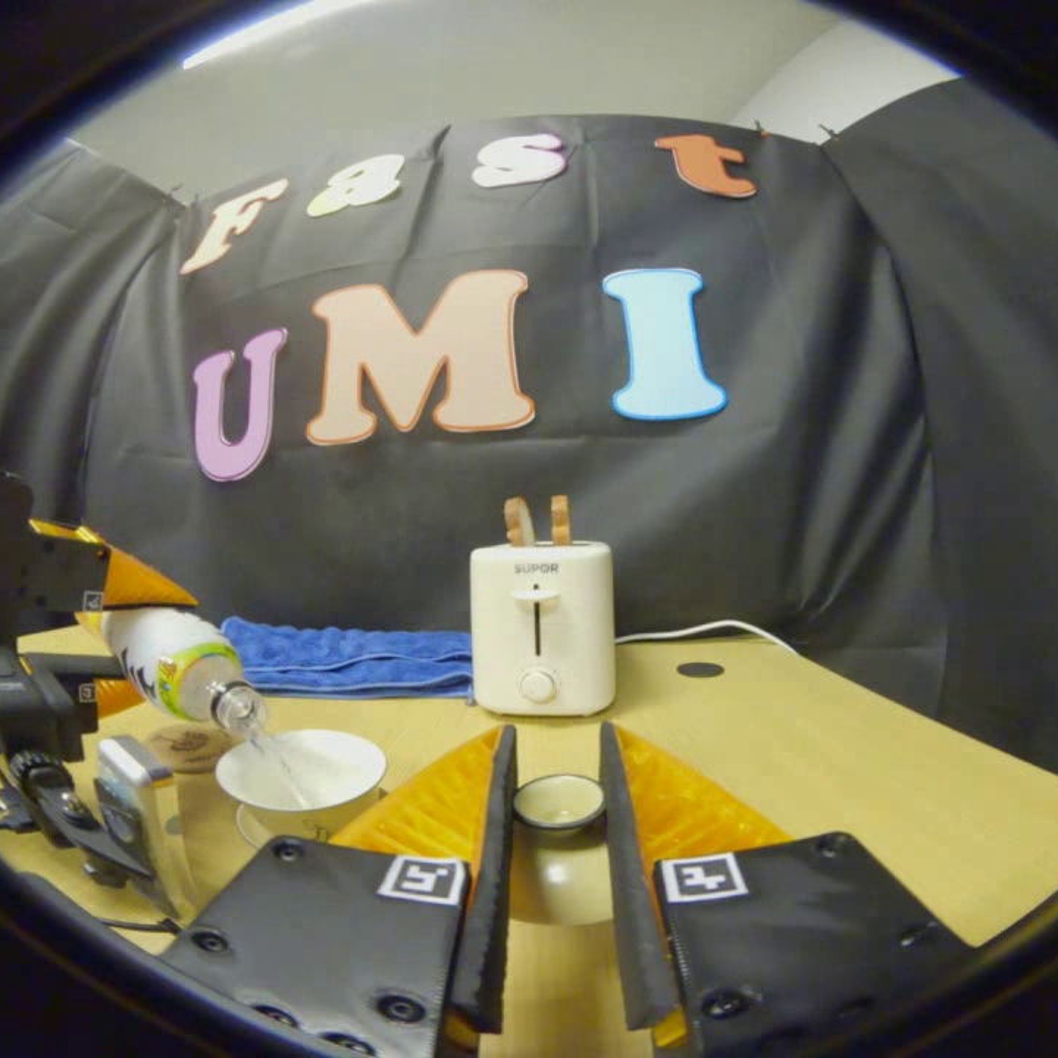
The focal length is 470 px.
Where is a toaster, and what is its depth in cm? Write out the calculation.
Position in the image: (542, 628)
Edges: (472, 630), (613, 627)
Size in pixels = √((613 - 472)² + (630 - 627)²) = 141 px
Real size ≈ 13.3 cm
Distance = focal length · real size / size in pixels = 470 · 13.3 / 141 = 44.3 cm
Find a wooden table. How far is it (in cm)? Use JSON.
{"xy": [870, 779], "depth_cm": 24.6}
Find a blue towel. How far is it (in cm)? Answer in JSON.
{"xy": [348, 657], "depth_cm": 51.6}
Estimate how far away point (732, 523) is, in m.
0.71
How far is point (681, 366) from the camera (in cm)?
71.3
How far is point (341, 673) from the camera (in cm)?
48.0
